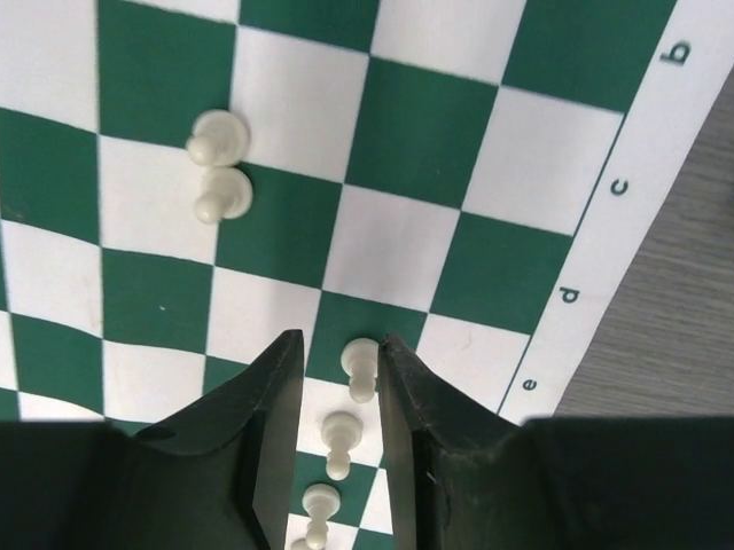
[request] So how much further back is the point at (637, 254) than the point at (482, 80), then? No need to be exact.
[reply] 0.02m
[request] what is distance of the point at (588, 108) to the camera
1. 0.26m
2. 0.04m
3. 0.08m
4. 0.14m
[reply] 4
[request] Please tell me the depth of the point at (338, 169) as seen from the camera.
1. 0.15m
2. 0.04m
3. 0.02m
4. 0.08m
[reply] 1
